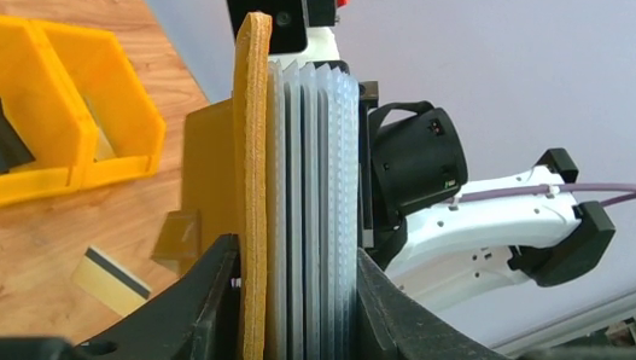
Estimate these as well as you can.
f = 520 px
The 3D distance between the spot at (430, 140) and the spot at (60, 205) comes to 40.4 centimeters.
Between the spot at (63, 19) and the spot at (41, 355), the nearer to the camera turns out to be the spot at (41, 355).
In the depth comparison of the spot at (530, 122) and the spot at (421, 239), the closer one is the spot at (421, 239).
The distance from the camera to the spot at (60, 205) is 53.9 centimeters.
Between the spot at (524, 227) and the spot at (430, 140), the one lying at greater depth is the spot at (524, 227).
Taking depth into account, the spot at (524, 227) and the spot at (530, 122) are 42.6 centimeters apart.
